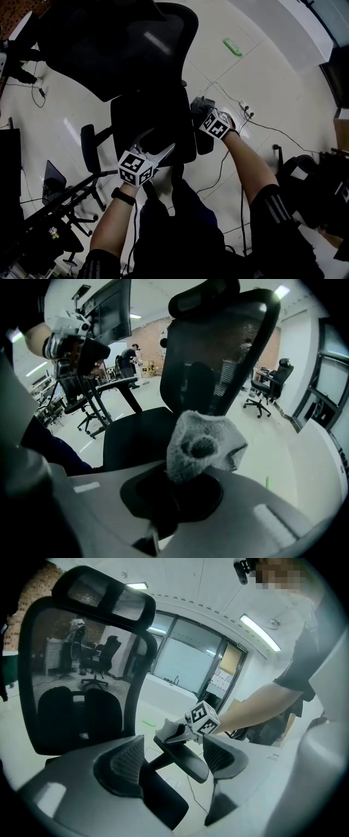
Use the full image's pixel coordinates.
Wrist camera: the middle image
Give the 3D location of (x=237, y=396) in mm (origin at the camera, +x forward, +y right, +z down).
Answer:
(1868, 1693, -630)

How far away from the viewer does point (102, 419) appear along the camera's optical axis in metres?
0.88

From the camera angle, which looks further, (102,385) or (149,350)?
(149,350)

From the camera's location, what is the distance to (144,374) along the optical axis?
11.094 ft

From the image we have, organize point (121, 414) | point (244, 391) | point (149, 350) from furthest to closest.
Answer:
point (149, 350)
point (244, 391)
point (121, 414)

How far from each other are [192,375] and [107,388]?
0.47 metres

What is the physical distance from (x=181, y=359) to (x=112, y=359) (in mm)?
3556

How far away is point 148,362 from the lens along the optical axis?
3036 millimetres

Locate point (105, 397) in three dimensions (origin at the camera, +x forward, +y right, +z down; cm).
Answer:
(214.9, -223.9, -71.7)

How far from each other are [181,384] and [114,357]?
11.989ft

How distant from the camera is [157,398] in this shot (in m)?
1.79

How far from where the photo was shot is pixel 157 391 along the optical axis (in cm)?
214.5

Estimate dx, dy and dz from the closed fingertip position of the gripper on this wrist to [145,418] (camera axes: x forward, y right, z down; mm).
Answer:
(373, -171, -55)

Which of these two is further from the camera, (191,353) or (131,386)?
(131,386)

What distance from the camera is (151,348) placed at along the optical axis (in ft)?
9.34

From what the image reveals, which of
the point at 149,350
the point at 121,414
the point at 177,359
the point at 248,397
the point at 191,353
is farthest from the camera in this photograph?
the point at 149,350

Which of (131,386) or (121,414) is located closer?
(121,414)

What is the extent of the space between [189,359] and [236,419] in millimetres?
1335

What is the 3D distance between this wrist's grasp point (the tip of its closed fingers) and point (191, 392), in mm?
283

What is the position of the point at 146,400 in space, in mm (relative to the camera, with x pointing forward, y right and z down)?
(1750, -632, -420)

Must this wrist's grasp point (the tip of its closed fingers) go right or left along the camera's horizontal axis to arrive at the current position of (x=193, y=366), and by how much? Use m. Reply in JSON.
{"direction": "right", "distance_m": 0.078}

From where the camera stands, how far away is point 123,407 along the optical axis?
5.088ft

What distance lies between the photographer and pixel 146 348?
2.89 meters

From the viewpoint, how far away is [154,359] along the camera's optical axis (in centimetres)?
315.6

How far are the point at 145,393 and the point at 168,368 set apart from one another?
1.88 metres

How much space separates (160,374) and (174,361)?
3760 millimetres
